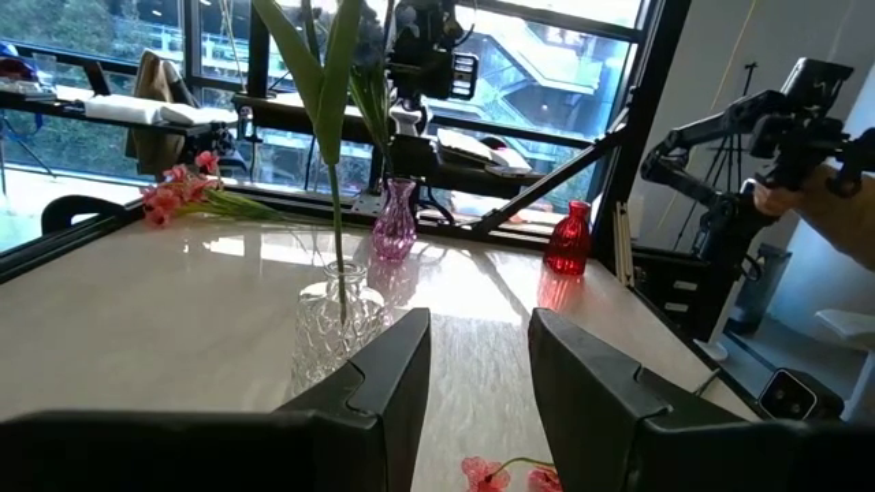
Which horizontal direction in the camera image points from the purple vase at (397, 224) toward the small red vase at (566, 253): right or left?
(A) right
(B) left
(A) right
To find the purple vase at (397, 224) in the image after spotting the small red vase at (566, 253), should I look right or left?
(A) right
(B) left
(B) left
